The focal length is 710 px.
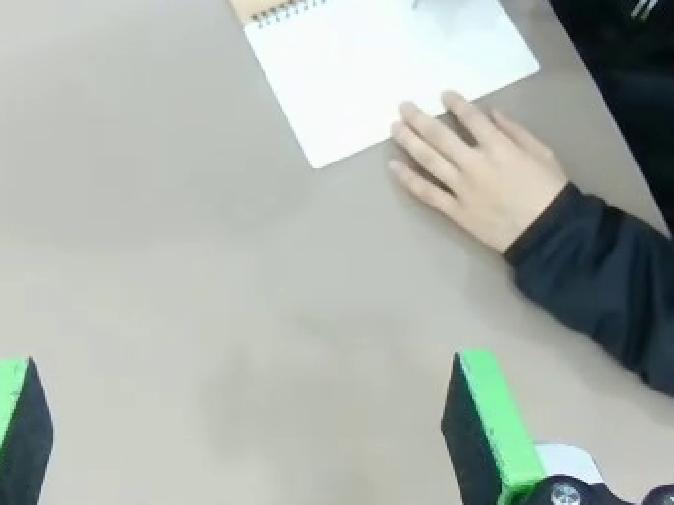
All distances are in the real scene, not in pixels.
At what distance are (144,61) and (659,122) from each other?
427 mm

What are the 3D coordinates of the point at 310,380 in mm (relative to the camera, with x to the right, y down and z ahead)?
(-19, 93, 508)

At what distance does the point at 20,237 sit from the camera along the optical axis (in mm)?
530

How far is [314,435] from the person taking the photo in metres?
0.500

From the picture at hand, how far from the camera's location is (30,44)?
22.32 inches

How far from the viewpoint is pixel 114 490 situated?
0.489 metres

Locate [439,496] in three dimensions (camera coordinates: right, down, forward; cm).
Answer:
(7.5, 17.6, 49.0)

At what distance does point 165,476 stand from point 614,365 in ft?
1.127

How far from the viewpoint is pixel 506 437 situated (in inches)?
4.33

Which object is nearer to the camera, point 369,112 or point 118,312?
point 118,312

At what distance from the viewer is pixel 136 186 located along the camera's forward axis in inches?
21.23

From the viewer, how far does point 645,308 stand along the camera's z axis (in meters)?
0.469

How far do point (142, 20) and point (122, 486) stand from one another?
381mm

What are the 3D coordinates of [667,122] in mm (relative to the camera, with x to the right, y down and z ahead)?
(265, -101, 522)

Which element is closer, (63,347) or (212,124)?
(63,347)

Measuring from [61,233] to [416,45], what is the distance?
1.064 ft

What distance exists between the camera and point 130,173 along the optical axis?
0.542 meters

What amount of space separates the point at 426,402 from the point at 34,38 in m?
0.449

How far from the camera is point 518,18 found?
57.6 centimetres

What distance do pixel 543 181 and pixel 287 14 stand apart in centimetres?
25.3

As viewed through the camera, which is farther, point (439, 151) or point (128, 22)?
point (128, 22)
